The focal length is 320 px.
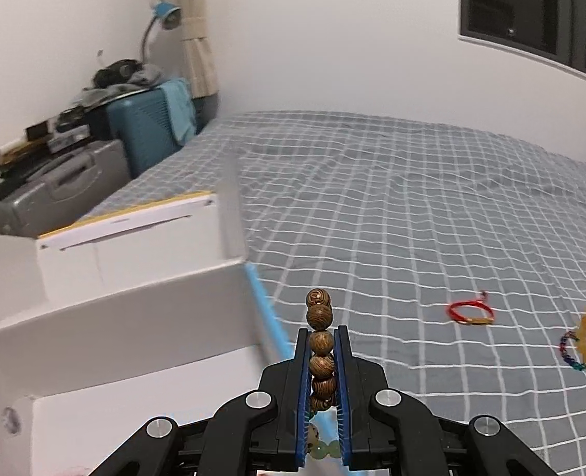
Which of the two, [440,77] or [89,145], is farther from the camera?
[440,77]

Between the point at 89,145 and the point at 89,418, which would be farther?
the point at 89,145

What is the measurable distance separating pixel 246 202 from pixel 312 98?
675 millimetres

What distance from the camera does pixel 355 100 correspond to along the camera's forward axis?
1124mm

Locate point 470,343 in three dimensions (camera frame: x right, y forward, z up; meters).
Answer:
(0.217, 0.332, -0.128)

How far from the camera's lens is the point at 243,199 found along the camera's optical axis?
2.354 feet

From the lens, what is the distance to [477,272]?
45.9cm

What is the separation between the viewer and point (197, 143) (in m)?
1.053

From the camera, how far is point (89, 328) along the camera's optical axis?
0.864 feet

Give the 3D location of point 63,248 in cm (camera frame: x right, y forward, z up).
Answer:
(-38.8, 43.3, -0.8)

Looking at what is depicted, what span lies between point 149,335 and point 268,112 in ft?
3.581

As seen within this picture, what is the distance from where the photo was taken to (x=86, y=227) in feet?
1.469

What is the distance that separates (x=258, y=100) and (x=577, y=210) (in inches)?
48.35

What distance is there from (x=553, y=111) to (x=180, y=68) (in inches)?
59.17

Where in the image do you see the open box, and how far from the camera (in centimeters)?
[117,307], 26.6 centimeters

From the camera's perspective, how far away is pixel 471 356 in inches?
12.45

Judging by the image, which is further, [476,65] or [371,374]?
[476,65]

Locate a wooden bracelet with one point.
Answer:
[321, 364]

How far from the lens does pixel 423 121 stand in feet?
3.561
